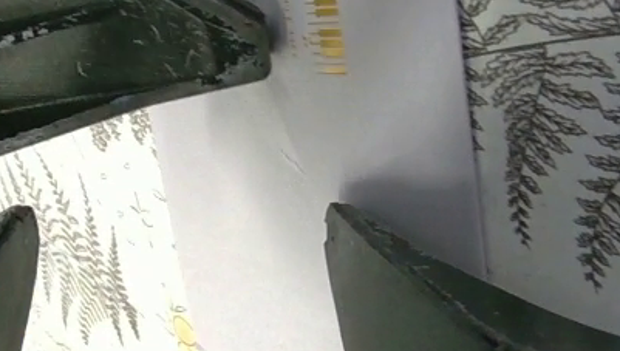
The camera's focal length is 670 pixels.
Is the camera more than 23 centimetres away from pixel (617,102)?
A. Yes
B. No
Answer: B
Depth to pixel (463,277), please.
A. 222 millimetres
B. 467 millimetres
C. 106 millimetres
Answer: C
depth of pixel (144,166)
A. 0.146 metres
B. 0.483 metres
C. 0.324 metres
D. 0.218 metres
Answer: D
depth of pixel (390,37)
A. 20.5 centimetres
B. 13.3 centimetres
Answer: B
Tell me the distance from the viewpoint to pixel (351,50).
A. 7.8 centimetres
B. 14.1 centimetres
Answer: B
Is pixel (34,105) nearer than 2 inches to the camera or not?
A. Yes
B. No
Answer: B
